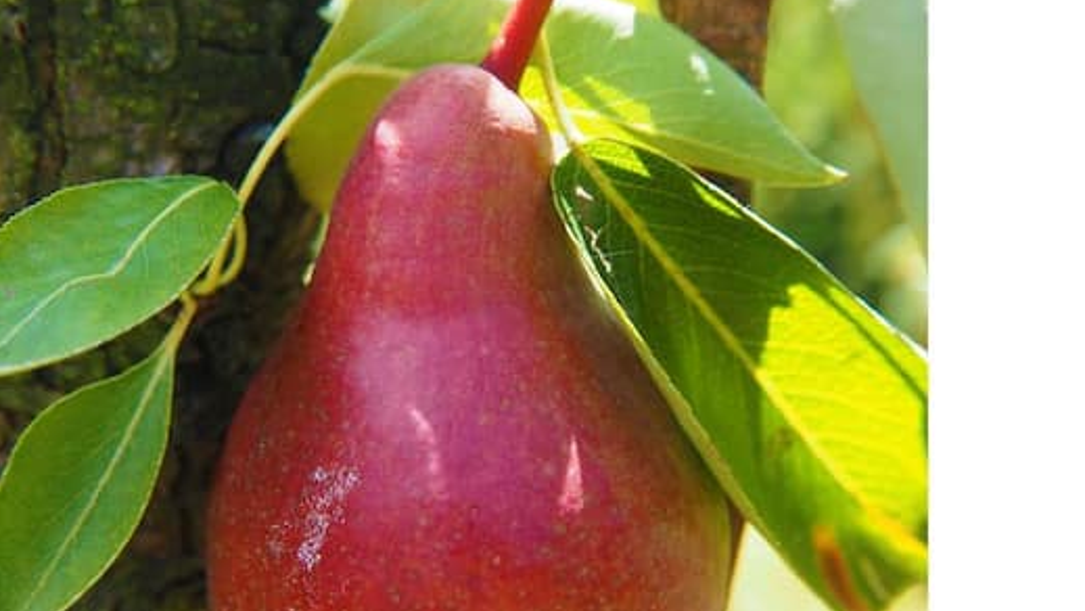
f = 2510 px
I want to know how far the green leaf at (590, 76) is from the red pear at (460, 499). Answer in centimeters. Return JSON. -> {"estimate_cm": 6.2}
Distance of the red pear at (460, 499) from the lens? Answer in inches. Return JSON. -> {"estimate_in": 12.0}
